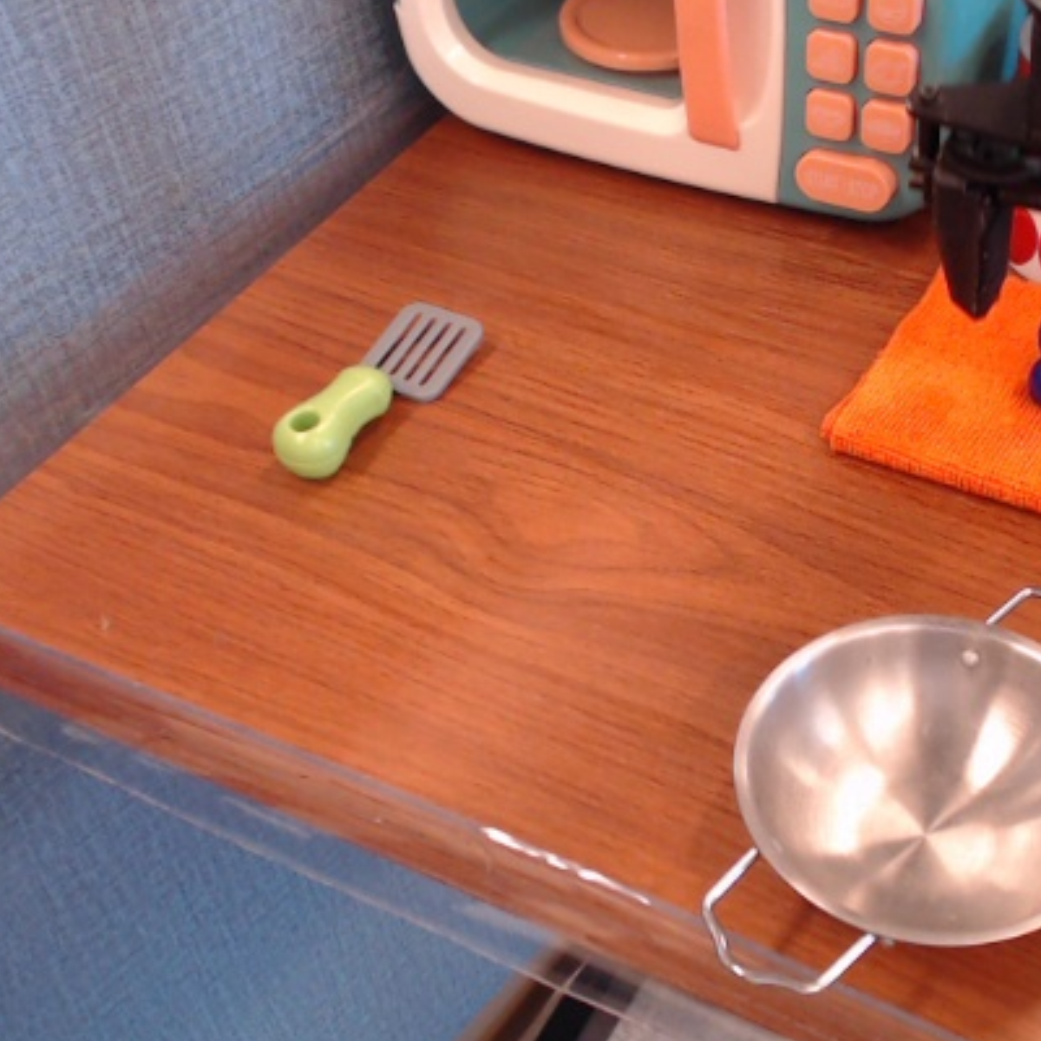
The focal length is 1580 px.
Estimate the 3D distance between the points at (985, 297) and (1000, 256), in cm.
1.5
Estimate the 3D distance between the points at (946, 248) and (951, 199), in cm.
1.8
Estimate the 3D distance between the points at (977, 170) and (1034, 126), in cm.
2.9
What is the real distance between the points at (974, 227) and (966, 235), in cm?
0.4
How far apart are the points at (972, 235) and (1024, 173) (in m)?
0.023
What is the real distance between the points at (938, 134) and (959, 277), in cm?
4.3
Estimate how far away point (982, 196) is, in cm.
44.8
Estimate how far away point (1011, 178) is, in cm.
44.9
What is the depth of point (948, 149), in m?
0.450
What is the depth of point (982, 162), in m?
0.454
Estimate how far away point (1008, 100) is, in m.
0.442
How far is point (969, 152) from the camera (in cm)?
44.7
